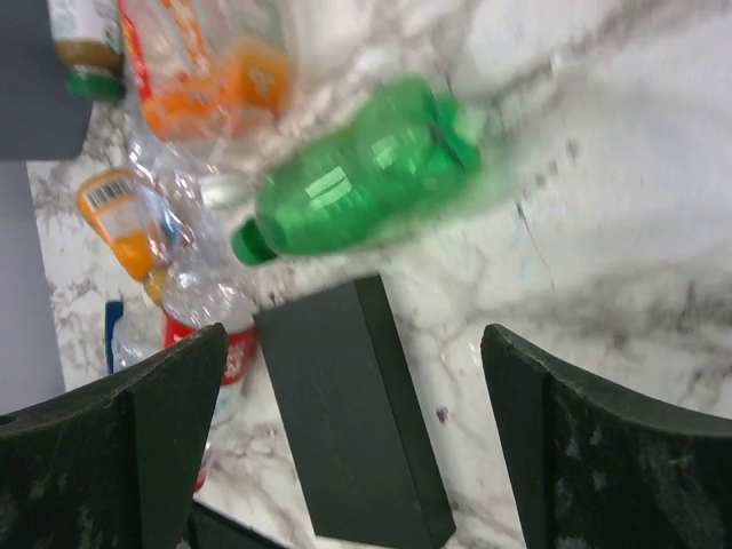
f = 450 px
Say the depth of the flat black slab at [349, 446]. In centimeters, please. 27.0
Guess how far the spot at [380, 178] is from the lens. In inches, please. 8.0
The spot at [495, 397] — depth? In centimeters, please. 13.3
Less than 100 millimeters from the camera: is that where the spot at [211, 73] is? No
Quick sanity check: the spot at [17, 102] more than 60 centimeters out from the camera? No
